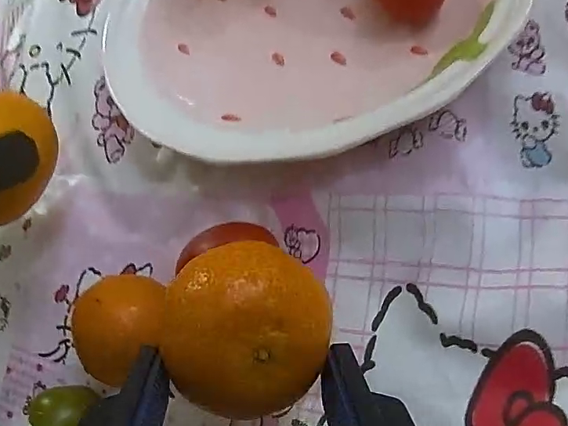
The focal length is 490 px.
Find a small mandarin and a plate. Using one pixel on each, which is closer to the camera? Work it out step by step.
Small mandarin: at (114, 330), depth ≈ 15.7 cm
Plate: at (122, 68), depth ≈ 20.3 cm
Depths: 15.7 < 20.3
Answer: small mandarin
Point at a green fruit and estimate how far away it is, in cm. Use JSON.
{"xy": [61, 412], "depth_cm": 16.9}
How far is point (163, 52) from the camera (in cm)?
21.5
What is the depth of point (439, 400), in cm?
12.8
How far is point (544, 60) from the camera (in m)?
0.132
